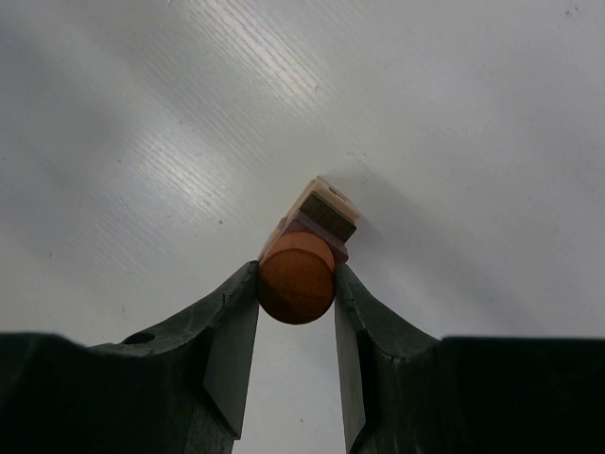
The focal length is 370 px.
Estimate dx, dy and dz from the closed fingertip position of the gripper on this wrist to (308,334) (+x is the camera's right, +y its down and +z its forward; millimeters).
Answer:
(4, 71, 153)

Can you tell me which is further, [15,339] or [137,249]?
[137,249]

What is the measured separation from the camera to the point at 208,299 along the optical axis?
0.103 metres

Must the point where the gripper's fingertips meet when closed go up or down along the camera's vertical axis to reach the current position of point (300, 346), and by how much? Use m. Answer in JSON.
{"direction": "down", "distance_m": 0.082}

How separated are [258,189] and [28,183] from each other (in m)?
0.179

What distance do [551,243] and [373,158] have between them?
15.1 centimetres

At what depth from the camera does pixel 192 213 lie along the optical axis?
28.4 cm

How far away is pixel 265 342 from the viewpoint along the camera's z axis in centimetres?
30.5

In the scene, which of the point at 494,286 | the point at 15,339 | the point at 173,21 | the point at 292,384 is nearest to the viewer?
the point at 15,339

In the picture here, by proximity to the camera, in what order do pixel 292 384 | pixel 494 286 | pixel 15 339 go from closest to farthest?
pixel 15 339 → pixel 494 286 → pixel 292 384

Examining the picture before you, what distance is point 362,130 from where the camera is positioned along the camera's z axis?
267 mm

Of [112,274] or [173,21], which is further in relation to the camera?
[112,274]

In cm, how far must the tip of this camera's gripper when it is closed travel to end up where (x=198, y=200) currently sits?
15.9

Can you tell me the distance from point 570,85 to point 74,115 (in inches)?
14.06

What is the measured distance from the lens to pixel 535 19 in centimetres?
24.8

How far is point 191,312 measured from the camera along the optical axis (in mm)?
95

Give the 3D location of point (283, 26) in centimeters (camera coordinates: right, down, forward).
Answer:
(-1.9, -13.6, 25.4)

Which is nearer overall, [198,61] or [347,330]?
[347,330]

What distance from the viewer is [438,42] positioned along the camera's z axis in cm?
25.3

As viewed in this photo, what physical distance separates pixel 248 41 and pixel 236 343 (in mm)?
223

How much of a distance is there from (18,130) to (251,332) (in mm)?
270

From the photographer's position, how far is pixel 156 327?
8.5cm

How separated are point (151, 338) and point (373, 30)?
0.814 feet

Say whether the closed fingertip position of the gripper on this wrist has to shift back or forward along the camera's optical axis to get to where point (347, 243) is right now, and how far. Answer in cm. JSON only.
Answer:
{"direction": "forward", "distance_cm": 13.7}

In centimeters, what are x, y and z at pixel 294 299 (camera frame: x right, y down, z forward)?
(-0.6, 2.7, 13.6)

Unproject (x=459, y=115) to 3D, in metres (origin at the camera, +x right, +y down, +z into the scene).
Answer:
(0.106, -0.078, 0.263)

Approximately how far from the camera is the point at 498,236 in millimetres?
280
